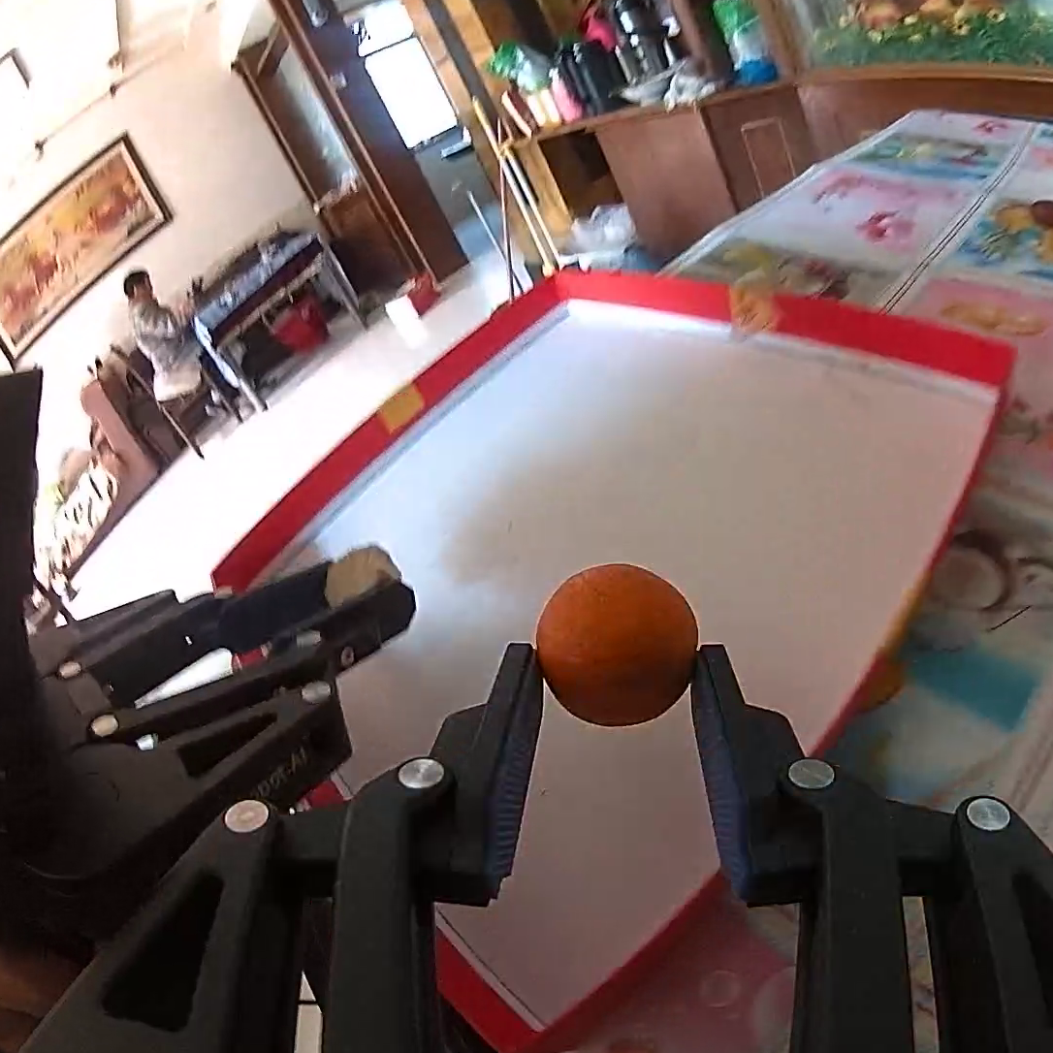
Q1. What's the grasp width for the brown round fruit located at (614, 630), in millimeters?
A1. It measures about 31 millimeters.

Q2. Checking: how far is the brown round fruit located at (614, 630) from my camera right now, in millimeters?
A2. Looks like 109 millimeters.

